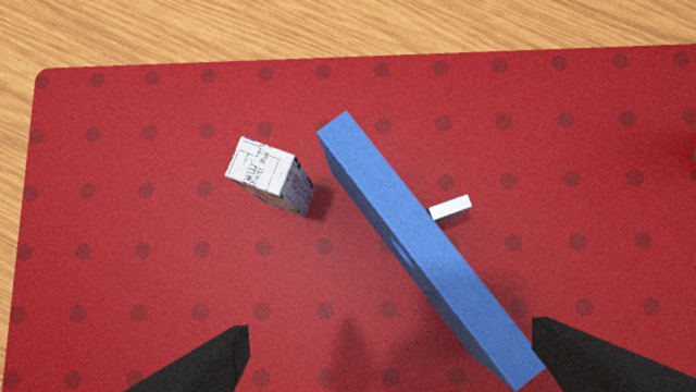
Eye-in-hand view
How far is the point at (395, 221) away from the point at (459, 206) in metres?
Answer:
0.065 m
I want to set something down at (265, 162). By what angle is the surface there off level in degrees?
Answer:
0°
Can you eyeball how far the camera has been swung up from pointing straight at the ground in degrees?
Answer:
10°
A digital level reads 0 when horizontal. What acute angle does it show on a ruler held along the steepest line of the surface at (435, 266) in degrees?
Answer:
0°
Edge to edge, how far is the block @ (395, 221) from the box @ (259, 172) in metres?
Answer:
0.018 m
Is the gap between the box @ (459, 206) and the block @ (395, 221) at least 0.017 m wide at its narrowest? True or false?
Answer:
False
